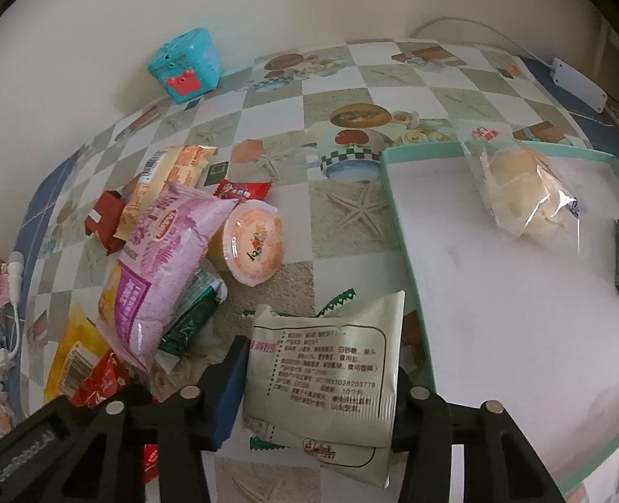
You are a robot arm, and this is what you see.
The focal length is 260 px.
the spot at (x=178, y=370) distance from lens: 14.2 centimeters
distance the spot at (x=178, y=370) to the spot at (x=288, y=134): 20.1 centimeters
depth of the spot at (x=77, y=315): 14.0 centimeters
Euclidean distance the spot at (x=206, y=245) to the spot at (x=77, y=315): 13.6 centimeters
